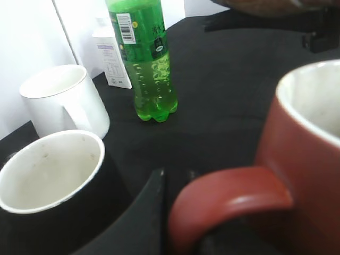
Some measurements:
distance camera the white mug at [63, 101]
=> 0.290 metres
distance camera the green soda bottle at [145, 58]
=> 0.300 metres
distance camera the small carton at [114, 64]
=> 0.435 metres
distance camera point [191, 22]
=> 0.712 metres
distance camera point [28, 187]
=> 0.211 metres
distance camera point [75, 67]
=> 0.344 metres
